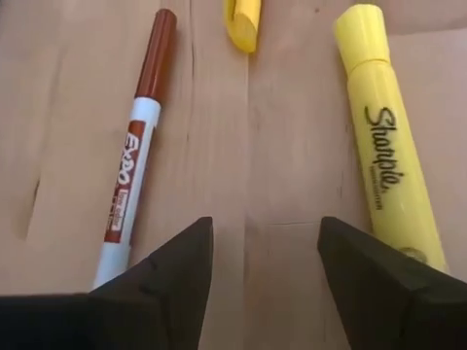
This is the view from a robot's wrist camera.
[request] relative position of the thick yellow highlighter seen at 387,146 wrt fingertips in gripper coords
A: 0.03 metres to the right, 0.03 metres up, 0.00 metres back
B: 0.03 metres to the right, 0.03 metres down, 0.00 metres back
C: 0.03 metres to the left, 0.03 metres up, 0.00 metres back
D: 0.03 metres to the left, 0.03 metres down, 0.00 metres back
[reply] A
[request] What is the vertical displacement of the brown cap seen at 157,56 from the gripper axis in the gripper's own frame?
A: 0.06 metres up
B: 0.06 metres down
[reply] A
[request] Where's the brown cap seen at 157,56 relative to the claw, left or right?
A: left
B: right
[reply] A
